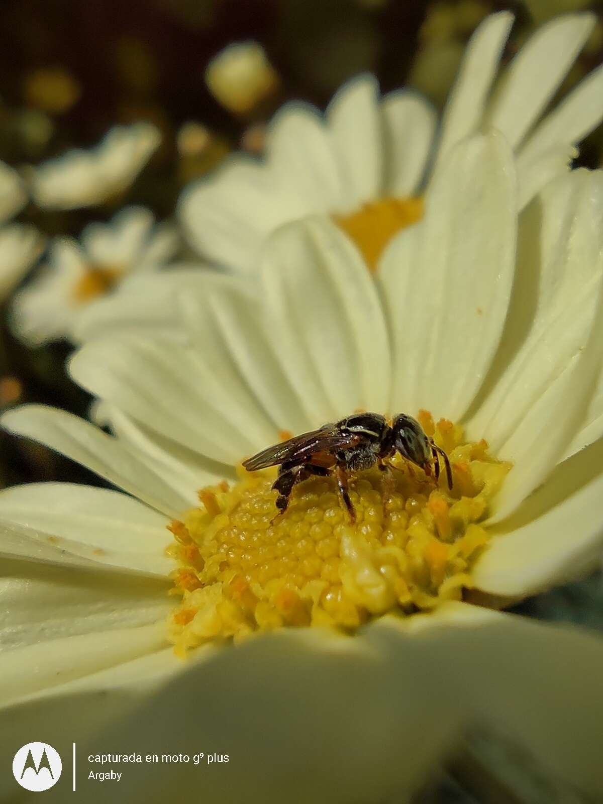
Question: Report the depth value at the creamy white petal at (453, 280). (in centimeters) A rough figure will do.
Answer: 4 cm.

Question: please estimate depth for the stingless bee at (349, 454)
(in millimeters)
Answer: 37 mm.

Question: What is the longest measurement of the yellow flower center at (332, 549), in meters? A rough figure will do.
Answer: 0.01 m.

